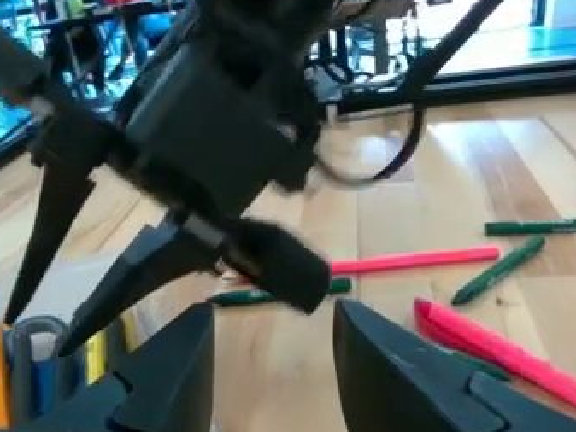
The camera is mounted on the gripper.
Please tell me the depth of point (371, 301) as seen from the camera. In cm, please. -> 33.4 centimeters
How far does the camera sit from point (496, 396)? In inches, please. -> 2.7 inches
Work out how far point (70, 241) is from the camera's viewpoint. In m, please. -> 0.448 meters
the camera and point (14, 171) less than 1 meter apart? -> yes
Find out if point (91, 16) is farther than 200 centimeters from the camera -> yes
